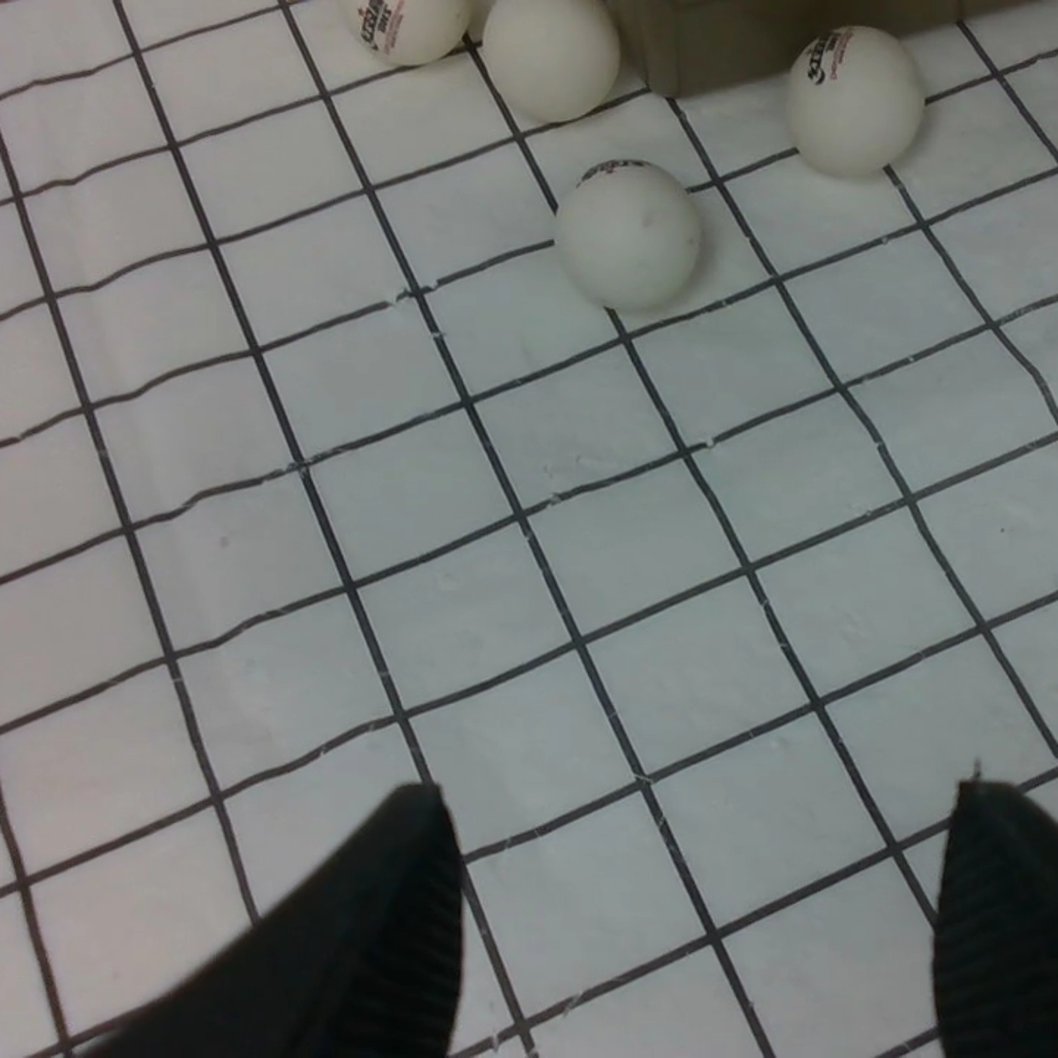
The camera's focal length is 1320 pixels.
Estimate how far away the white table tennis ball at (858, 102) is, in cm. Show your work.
Physical size ≈ 3.8 cm
Opposite edges: (788, 102), (925, 102)
Size in the image = 925 − 788 = 137 px
Depth = focal length × physical size ÷ size in the image = 1320 × 3.8 ÷ 137 = 36.6 cm
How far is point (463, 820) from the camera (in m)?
0.320
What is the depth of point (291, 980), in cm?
8.2
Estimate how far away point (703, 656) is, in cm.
33.7
